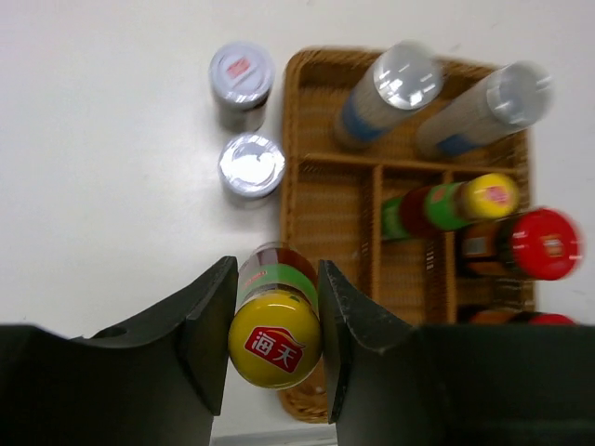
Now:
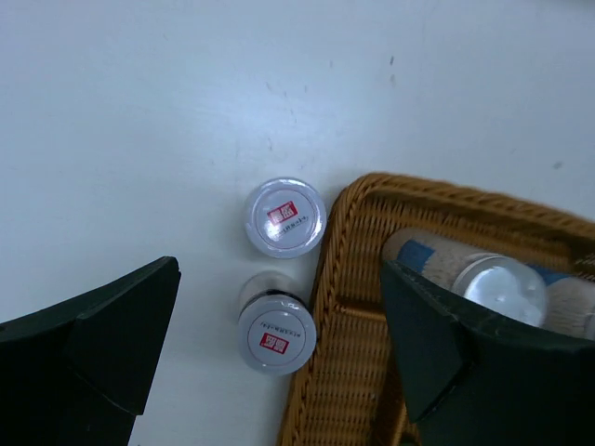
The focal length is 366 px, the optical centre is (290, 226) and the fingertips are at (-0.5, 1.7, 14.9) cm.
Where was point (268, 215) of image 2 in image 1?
[228, 69]
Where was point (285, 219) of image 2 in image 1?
[241, 71]
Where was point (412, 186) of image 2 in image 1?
[336, 54]
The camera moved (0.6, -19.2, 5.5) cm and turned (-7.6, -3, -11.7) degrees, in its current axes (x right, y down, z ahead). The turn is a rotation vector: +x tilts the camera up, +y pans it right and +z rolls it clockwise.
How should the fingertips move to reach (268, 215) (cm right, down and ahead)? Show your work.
Match in image 1: (228, 69)
Lens distortion: small
Corrected for the turn = (228, 69) rotated by (7.6, 3, 11.7) degrees = (284, 1)
Shift in y = 1 - 215 = -214 px
Pixels from centre = 1 - 226 = -225 px
Depth = (focal length * move down - pixels from centre * move ahead) / shift = (366 * (-19.2) - (-225) * 5.5) / (-214) = (-7027.2 - (-1237.5)) / (-214) = -5789.7 / (-214) = 27.1 cm
Right of the camera = (x - centre x) * depth / focal length = (268 - 290) * 27.1 / 366 = -1.6 cm
Down from the camera = (y - centre y) * depth / focal length = (215 - 226) * 27.1 / 366 = -0.8 cm
From the fingertips = (right, down, depth) - fingertips = (-1.6, -0.8, 27.1) - (-0.5, 1.7, 14.9) = (-1.1, -2.5, 12.2) cm
Is that point where the fingertips would close? no
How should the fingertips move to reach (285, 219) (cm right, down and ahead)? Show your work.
Match in image 1: (241, 71)
Lens distortion: small
Corrected for the turn = (241, 71) rotated by (7.6, 3, 11.7) degrees = (297, 6)
Shift in y = 6 - 219 = -213 px
Pixels from centre = 6 - 226 = -220 px
Depth = (focal length * move down - pixels from centre * move ahead) / shift = (366 * (-19.2) - (-220) * 5.5) / (-213) = (-7027.2 - (-1210)) / (-213) = -5817.2 / (-213) = 27.3 cm
Right of the camera = (x - centre x) * depth / focal length = (285 - 290) * 27.3 / 366 = -0.4 cm
Down from the camera = (y - centre y) * depth / focal length = (219 - 226) * 27.3 / 366 = -0.5 cm
From the fingertips = (right, down, depth) - fingertips = (-0.4, -0.5, 27.3) - (-0.5, 1.7, 14.9) = (0.1, -2.2, 12.4) cm
Is that point where the fingertips would close? no
